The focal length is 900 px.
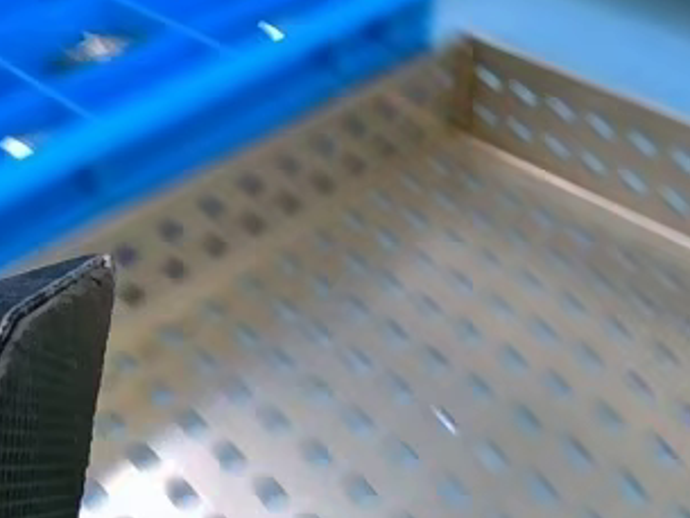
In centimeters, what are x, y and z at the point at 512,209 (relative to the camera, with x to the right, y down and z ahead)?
(5.5, -1.7, 29.8)

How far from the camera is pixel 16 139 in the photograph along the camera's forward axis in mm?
278

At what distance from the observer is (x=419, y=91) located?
1.005 feet

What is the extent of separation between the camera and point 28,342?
7.8 cm

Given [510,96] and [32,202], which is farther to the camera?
[510,96]

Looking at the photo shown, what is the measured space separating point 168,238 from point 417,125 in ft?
0.36

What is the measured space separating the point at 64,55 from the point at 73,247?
12.3cm

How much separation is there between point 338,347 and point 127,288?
61mm

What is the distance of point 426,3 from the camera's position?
0.30m

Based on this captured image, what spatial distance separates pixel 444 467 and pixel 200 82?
12.2cm

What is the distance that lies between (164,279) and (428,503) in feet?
0.32

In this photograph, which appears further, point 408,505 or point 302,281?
point 302,281

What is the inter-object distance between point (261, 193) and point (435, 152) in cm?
8.1

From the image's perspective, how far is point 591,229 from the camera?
0.957ft

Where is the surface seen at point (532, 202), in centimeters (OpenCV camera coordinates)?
(6.3, -1.9, 30.1)

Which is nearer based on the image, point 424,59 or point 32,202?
point 32,202

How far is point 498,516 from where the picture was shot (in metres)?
0.21

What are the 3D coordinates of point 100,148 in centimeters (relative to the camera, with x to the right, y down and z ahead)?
(-6.3, -2.8, 22.4)

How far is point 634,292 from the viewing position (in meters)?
0.27

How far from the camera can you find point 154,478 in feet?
0.71

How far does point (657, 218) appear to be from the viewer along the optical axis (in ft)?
0.96
